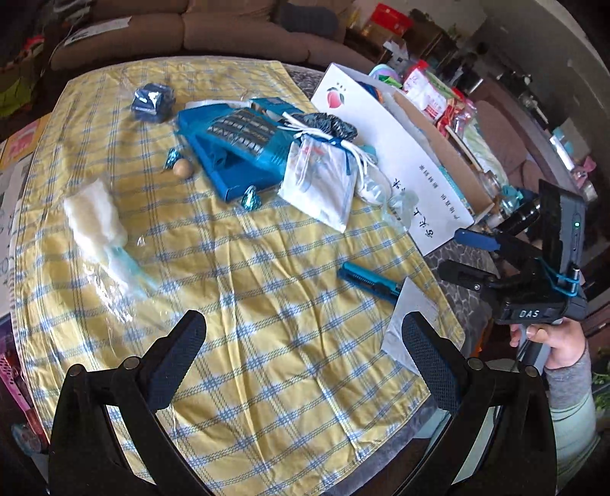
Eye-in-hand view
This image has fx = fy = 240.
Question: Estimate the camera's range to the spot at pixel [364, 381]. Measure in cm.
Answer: Roughly 20.9 centimeters from the viewpoint.

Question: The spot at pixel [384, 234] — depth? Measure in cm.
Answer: The spot at pixel [384, 234] sits about 32.7 centimeters away.

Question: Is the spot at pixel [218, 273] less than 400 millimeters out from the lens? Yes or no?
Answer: yes

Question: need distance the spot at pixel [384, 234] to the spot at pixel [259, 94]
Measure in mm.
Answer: Around 349 millimeters.

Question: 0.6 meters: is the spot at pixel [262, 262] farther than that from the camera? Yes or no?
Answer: no

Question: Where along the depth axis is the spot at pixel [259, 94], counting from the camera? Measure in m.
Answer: It's roughly 0.384 meters from the lens.

